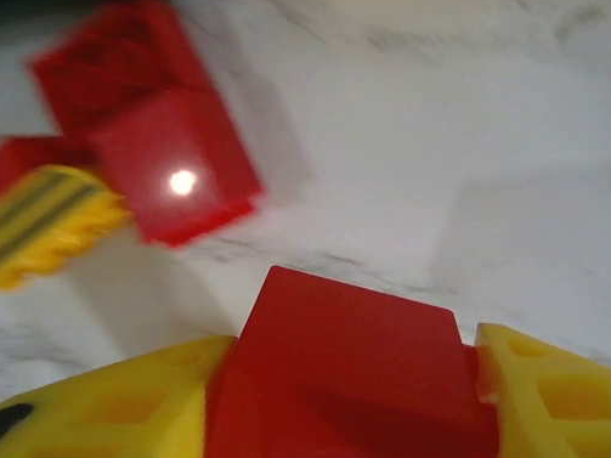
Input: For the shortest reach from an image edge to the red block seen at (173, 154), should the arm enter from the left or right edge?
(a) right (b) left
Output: b
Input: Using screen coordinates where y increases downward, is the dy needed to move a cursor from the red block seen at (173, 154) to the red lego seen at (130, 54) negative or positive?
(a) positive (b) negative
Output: b
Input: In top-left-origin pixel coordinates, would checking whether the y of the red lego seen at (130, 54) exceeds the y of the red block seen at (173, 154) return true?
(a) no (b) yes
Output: a
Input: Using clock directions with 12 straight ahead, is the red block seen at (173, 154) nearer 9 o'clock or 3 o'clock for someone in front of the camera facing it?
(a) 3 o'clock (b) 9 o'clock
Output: a
